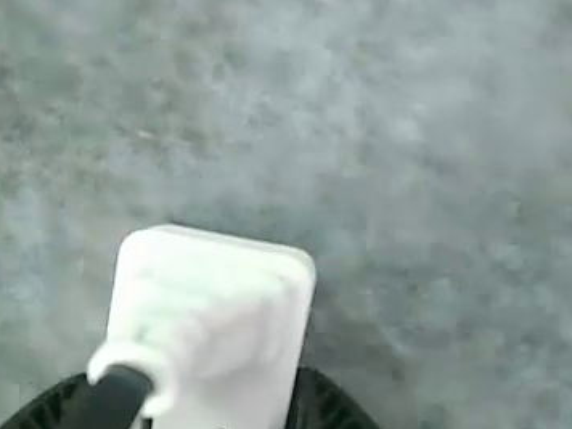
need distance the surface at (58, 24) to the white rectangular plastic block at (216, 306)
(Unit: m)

About 0.060 m.

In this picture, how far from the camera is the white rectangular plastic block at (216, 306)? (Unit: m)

About 0.114 m.

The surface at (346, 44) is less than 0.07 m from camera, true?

No.

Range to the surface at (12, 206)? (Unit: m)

About 0.135 m.

